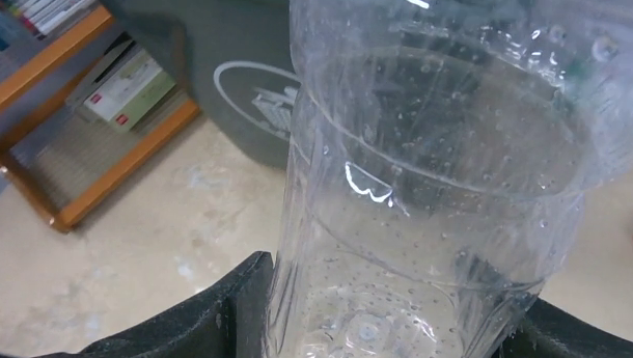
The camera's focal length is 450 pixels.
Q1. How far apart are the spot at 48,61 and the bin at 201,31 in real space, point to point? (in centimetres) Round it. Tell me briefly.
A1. Roughly 27 cm.

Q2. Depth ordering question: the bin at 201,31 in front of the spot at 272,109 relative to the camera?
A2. Yes.

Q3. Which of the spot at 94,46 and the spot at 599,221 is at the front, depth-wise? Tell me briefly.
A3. The spot at 599,221 is in front.

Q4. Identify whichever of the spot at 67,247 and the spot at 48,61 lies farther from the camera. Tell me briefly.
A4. The spot at 67,247 is further.

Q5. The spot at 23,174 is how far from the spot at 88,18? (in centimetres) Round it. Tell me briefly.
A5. ~24 cm

